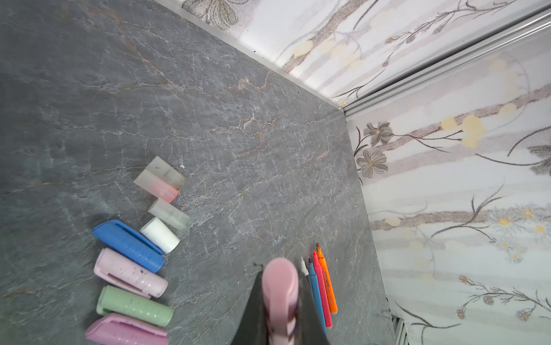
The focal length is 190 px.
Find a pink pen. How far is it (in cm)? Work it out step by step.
Pixel: (280, 276)
Edge pixels: (263, 301), (297, 301)
Apparent size = 297 - 263 = 34 px
Physical size ~ 1.3 cm
Depth = focal length * physical size / apparent size = 190 * 1.3 / 34 = 7.3 cm
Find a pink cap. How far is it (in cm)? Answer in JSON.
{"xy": [115, 329], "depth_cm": 14.0}
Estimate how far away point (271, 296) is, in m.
0.07
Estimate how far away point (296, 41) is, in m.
0.40
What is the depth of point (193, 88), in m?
0.24
